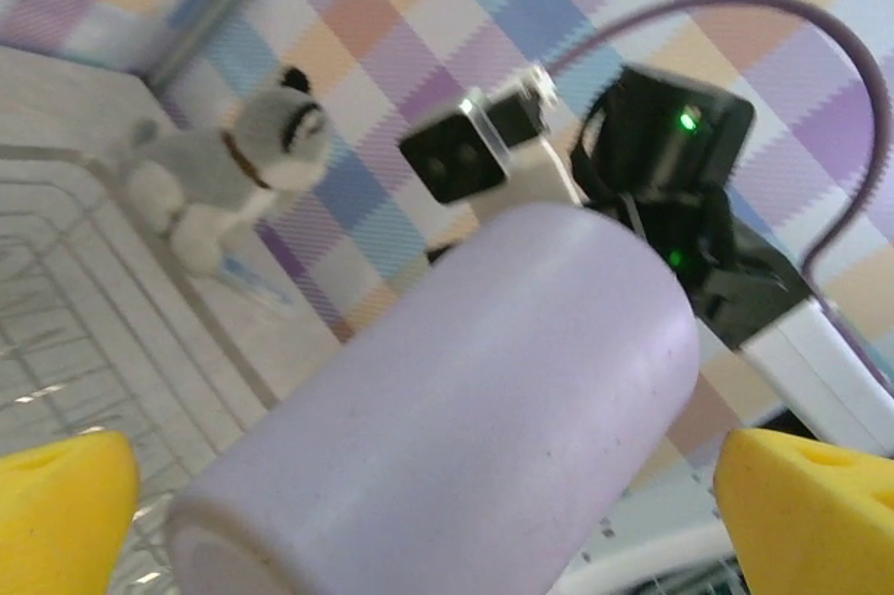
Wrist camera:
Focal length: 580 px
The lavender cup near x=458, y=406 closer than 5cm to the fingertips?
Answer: Yes
